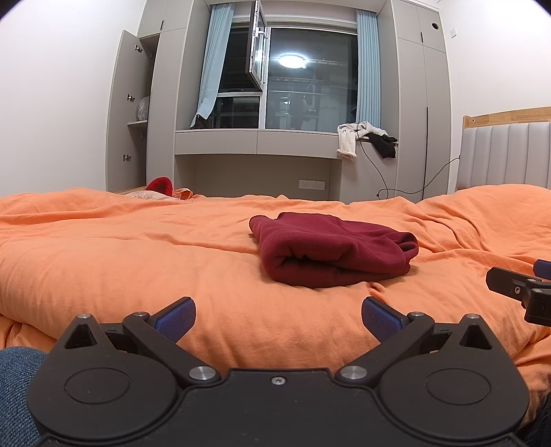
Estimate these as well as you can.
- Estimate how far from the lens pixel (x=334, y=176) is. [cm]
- Maybe 225 centimetres.
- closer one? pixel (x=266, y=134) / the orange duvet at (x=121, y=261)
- Pretty sure it's the orange duvet at (x=121, y=261).
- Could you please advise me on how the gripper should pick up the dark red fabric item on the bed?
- Please pinch a raised fold of the fabric gently and lift it slowly so that it doesn't snag the bedding underneath.
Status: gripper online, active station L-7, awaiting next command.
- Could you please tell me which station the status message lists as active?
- The active station is L-7.
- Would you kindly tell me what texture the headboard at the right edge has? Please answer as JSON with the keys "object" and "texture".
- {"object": "headboard", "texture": "padded with vertical channels"}
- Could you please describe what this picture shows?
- The picture shows a bedroom seen from a gripper's camera, with a folded dark red cloth on an orange-covered bed, and grey cabinets around a window with light blue curtains behind it.
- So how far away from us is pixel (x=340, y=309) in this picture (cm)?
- The depth is 23 centimetres.
